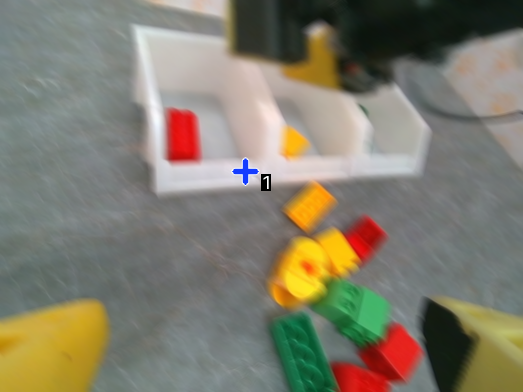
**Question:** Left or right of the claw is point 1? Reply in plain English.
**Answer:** Relative to the end effector, point 1 falls on the left.

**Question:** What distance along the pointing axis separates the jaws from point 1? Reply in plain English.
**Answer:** In the pointing direction, the distance still to close between the jaws and point 1 is 9.4 inches.

